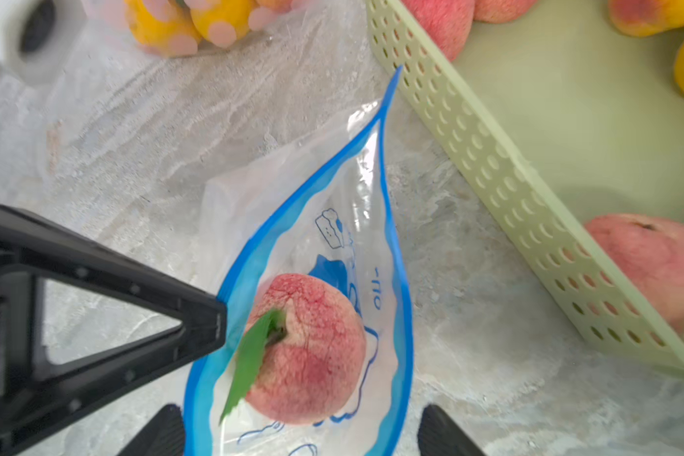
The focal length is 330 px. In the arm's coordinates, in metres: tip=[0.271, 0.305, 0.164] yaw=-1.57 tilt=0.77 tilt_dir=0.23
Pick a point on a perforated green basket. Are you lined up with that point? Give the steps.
Perforated green basket: at (611, 146)
Spot straight below the gripper: (351, 373)
Offset right in the picture ≈ 0.188 m
Offset up in the picture ≈ 0.145 m
Picture right, in the arm's axes = (cos(yaw), sin(yaw)) = (cos(-1.57), sin(-1.57)) = (0.001, -1.000)
Picture up, in the arm's axes = (-sin(yaw), cos(yaw)) = (1.000, 0.001)
Move = offset right · picture right + offset up · picture up = 0.188 · (0.001, -1.000) + 0.145 · (1.000, 0.001) = (0.145, -0.188) m
New position = tip + move = (0.271, 0.305) + (0.145, -0.188) = (0.416, 0.117) m
Distance to move = √(0.145² + (-0.188)²) = 0.237 m
Lined up (within 0.02 m)? 0.237 ≥ 0.02, so no
